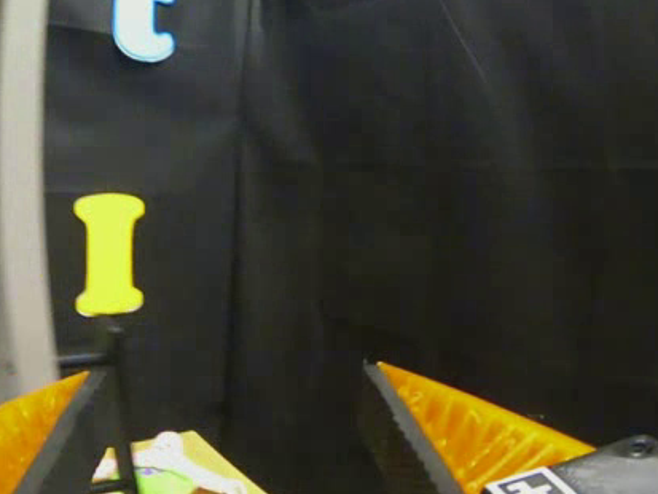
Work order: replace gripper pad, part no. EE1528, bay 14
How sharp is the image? The image is somewhat soft and blurry.
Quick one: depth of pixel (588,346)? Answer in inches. Pixel (588,346) appears at a camera distance of 26.8 in.
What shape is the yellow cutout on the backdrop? Like a capital letter I
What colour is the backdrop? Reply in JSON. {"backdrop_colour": "black"}
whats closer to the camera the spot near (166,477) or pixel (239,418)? In the depth comparison of the spot near (166,477) and pixel (239,418), the closer one is the spot near (166,477).
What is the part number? EE1528
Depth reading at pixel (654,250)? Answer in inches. Seen from the camera, pixel (654,250) lies at a depth of 23.4 in.
